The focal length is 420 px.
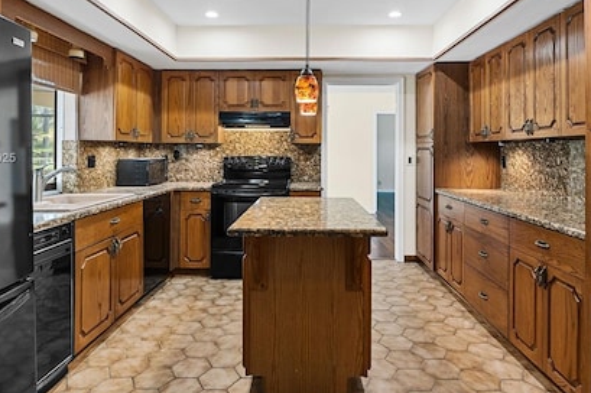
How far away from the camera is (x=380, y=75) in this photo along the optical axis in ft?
16.2

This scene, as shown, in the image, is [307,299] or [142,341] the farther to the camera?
[142,341]

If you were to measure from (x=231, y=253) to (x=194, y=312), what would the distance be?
97 centimetres

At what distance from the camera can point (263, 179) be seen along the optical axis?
4.74 meters

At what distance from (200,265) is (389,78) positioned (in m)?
3.03

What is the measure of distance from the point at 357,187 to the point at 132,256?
6.04 meters

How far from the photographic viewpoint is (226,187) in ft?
14.7

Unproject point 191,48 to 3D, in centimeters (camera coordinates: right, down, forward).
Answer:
(-107, -153, 422)

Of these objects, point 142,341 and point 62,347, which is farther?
point 142,341

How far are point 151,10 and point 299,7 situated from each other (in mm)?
1293

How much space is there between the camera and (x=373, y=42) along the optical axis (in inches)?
164

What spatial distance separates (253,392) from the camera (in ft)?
7.79

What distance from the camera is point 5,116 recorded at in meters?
1.70

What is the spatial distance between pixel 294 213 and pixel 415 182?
2887 mm

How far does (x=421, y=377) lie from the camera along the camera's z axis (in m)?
2.53

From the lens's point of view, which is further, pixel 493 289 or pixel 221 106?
pixel 221 106

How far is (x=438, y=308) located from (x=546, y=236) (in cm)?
146

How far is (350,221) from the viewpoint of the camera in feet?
7.16

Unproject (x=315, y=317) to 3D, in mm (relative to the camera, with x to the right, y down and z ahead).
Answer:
(105, 616, 2260)

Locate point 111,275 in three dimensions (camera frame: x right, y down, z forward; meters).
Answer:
(-1.31, 0.55, 3.07)

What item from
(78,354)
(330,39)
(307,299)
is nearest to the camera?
(307,299)

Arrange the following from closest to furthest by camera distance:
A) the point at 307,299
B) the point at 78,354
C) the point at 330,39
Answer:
the point at 307,299 < the point at 78,354 < the point at 330,39

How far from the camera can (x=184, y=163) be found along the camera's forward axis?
5.04 m
